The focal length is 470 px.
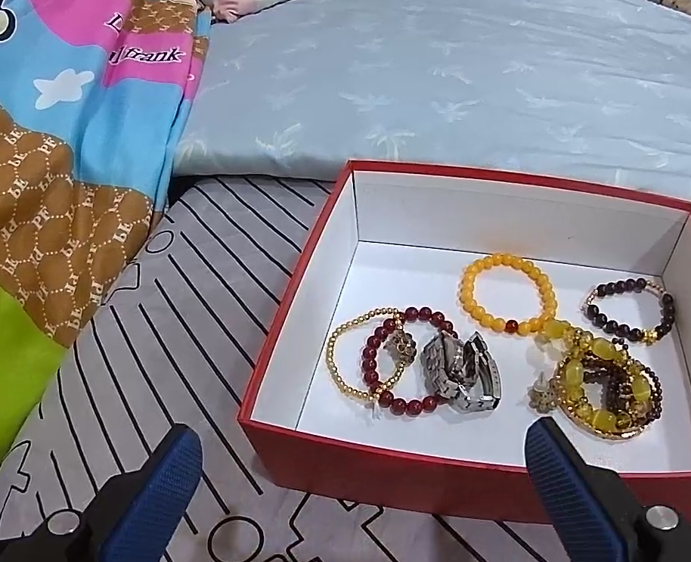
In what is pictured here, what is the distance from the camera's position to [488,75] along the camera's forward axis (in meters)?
0.44

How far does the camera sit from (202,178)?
40.3 cm

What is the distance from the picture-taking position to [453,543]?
17.5 centimetres

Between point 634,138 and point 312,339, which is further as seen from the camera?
point 634,138

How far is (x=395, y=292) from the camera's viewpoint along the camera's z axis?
0.929 ft

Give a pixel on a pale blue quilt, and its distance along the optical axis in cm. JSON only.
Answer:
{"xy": [511, 85], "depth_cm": 42.5}

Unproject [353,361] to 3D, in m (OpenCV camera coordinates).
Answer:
(0.004, 0.044, 0.249)

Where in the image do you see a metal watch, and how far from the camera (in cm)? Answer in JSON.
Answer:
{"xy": [466, 376], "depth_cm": 22.9}

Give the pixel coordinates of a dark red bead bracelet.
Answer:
(410, 361)

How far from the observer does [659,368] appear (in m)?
0.22

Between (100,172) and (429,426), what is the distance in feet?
1.10

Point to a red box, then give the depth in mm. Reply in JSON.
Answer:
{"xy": [511, 478], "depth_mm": 138}

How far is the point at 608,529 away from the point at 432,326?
0.20m

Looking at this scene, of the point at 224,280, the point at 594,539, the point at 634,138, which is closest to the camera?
the point at 594,539

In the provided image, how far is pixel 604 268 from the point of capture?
281mm

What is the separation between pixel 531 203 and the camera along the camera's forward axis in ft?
0.87

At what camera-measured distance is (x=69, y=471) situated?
0.674 ft

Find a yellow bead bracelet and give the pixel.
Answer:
(509,296)

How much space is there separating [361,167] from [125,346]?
0.606 feet

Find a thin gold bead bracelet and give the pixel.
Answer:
(352, 357)

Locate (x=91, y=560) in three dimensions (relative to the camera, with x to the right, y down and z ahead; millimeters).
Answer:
(-44, 47, 61)

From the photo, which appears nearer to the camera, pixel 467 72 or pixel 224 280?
pixel 224 280

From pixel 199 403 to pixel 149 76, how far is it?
35.8 cm
